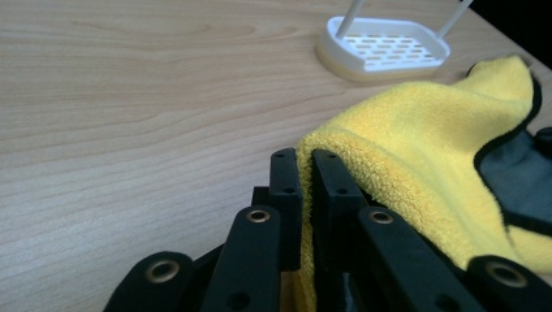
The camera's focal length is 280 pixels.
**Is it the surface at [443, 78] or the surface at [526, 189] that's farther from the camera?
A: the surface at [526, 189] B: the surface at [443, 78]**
B

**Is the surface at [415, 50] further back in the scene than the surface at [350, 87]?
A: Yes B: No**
A

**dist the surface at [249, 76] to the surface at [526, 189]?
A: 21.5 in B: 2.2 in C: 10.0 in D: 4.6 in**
C

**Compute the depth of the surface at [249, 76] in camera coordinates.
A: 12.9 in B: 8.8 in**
B

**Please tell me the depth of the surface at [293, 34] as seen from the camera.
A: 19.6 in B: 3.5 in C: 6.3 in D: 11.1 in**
D

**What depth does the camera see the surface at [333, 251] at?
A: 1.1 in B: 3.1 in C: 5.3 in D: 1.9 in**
B

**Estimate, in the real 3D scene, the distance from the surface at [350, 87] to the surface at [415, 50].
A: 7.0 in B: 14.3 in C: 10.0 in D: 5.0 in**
D

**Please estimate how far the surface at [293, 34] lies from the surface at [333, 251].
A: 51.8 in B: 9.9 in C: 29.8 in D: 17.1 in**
B

